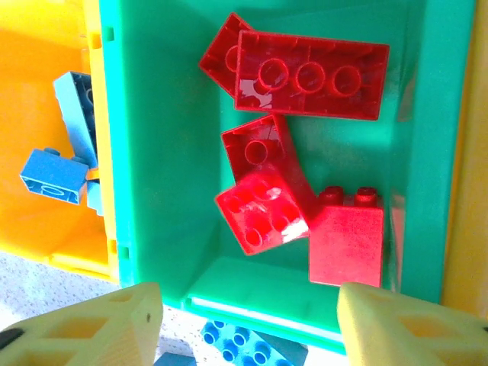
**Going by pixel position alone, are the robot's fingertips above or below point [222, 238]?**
below

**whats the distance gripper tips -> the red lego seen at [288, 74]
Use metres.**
0.090

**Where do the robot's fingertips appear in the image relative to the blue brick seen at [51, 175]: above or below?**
below

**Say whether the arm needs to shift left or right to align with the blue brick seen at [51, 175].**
left

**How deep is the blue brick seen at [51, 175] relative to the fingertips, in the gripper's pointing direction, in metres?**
0.096

